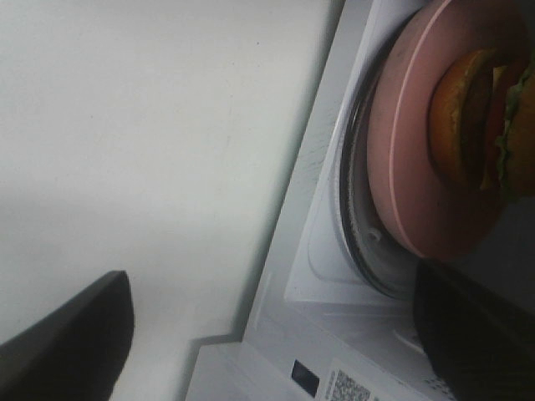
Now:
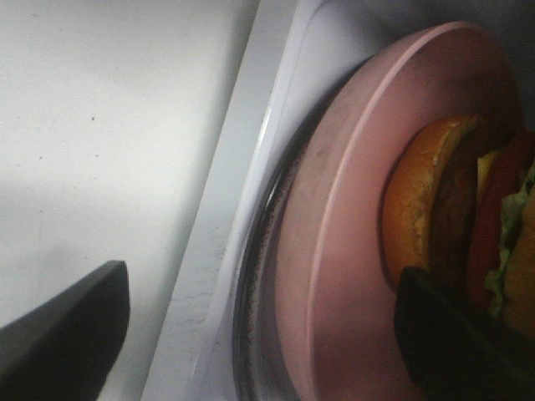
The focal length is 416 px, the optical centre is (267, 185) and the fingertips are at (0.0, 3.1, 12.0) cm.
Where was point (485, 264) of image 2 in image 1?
[495, 132]
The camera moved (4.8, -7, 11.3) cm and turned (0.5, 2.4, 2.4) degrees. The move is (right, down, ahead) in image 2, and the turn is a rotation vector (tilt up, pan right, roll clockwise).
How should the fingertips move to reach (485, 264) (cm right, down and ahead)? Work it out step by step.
In image 1: (495, 132)
Lens distortion: small
Corrected for the turn = (495, 132) rotated by (-0.5, -2.4, -2.4) degrees = (470, 128)
Disparity in y = 128 - 264 = -136 px
Pixels from centre = 128 - 185 = -57 px
Depth = (focal length * move down - pixels from centre * move ahead) / disparity = (416 * (-7) - (-57) * 11.3) / (-136) = (-2912 - (-644.1)) / (-136) = -2267.9 / (-136) = 16.7 cm
Right of the camera ≈ 8.6 cm
Down from the camera ≈ 3.1 cm
From the fingertips = (right, down, depth) - fingertips = (8.6, 3.1, 16.7) - (0.0, 3.1, 12.0) = (8.6, 0.0, 4.7) cm
Would closing now pinch that exact spot? no
